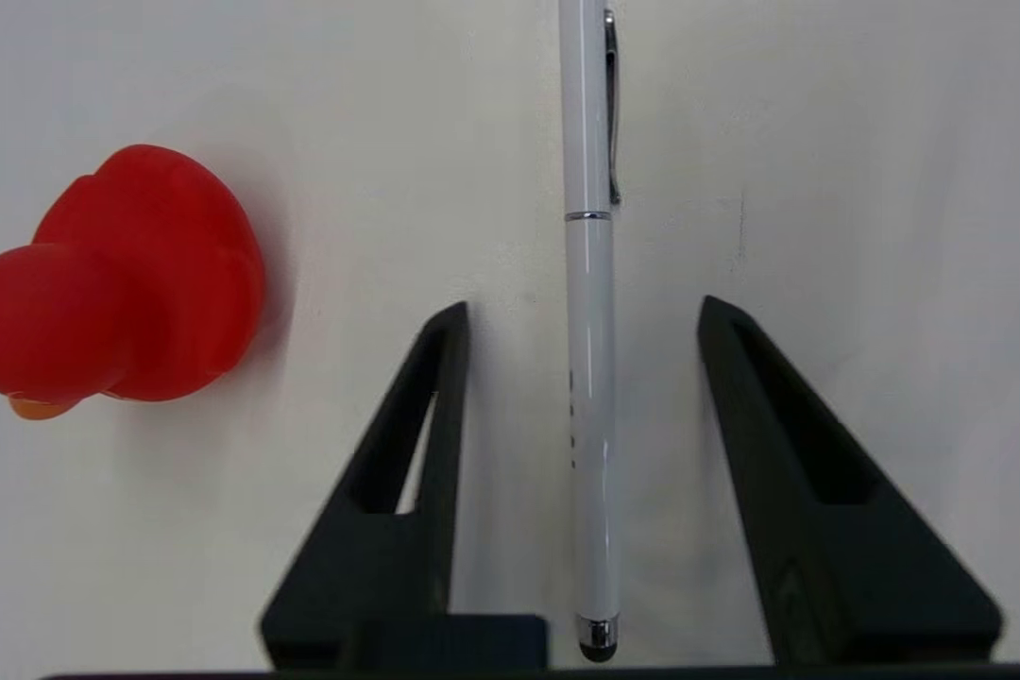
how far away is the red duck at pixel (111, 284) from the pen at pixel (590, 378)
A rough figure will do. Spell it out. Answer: Ninety millimetres.
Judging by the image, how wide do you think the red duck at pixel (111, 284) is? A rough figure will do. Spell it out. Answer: Fifty-two millimetres.
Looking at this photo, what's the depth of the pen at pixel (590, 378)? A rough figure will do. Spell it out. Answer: One hundred twenty-eight millimetres.
